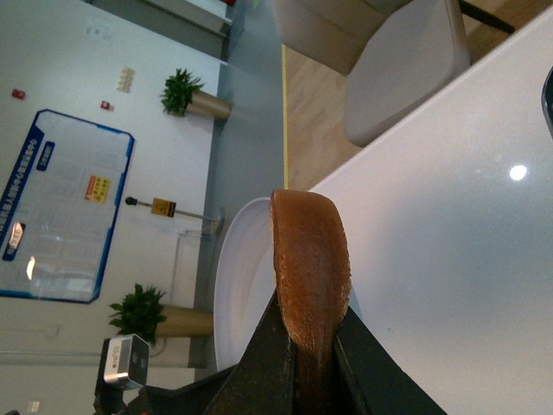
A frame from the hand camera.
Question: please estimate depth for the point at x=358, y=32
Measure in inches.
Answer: ~49.3 inches

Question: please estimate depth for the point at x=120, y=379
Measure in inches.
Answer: ~11.5 inches

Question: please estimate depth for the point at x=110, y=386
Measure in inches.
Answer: ~11.6 inches

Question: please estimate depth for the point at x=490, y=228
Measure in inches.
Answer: ~17.2 inches

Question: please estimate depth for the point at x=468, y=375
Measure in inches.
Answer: ~16.5 inches

